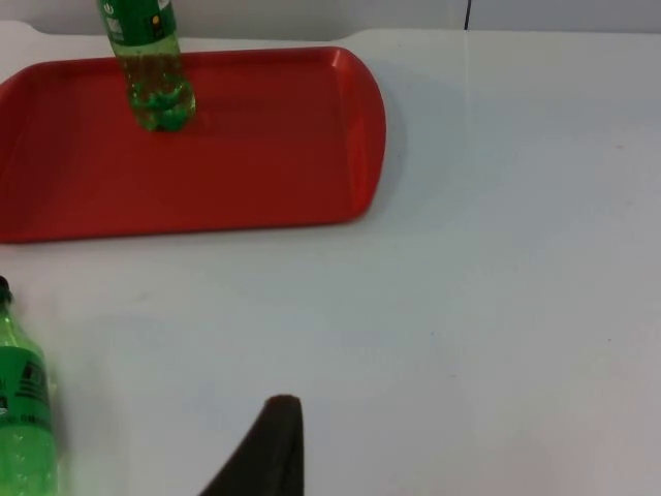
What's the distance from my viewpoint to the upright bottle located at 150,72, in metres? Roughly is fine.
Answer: 0.57 m
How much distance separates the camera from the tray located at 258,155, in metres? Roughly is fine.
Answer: 0.59 m
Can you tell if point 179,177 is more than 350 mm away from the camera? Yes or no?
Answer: yes
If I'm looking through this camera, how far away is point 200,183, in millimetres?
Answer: 568 mm
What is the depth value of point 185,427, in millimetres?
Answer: 421 mm
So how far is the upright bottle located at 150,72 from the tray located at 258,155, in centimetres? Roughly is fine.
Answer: 12 cm
